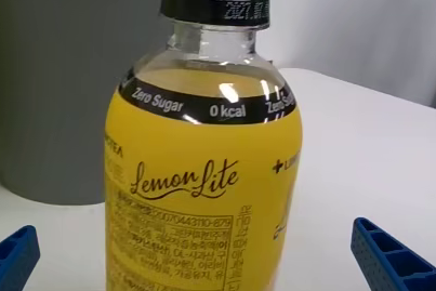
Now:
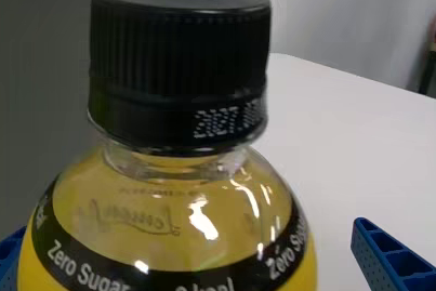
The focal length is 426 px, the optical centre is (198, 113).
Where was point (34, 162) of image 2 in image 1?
[81, 129]
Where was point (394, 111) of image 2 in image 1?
[405, 120]
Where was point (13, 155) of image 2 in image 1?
[65, 121]
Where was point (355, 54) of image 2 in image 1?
[374, 74]
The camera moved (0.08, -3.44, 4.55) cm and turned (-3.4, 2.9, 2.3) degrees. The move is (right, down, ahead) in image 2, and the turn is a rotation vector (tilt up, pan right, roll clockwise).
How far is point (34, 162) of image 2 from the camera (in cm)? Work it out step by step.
In image 1: (81, 129)
Lens distortion: small
With the camera's turn undone = (81, 129) rotated by (3.4, -2.9, -2.3) degrees = (58, 109)
Disparity in y = 109 - 162 = -53 px
Pixels from centre = 109 - 113 = -4 px
Depth = (focal length * move down - pixels from centre * move ahead) / disparity = (426 * (-3.44) - (-4) * 4.55) / (-53) = (-1465.44 - (-18.2)) / (-53) = -1447.24 / (-53) = 27.3 cm
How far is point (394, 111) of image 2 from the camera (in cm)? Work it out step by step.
In image 1: (405, 120)
Lens distortion: small
With the camera's turn undone = (405, 120) rotated by (3.4, -2.9, -2.3) degrees = (379, 87)
Disparity in y = 87 - 111 = -24 px
Pixels from centre = 87 - 113 = -26 px
Depth = (focal length * move down - pixels from centre * move ahead) / disparity = (426 * (-3.44) - (-26) * 4.55) / (-24) = (-1465.44 - (-118.3)) / (-24) = -1347.14 / (-24) = 56.1 cm
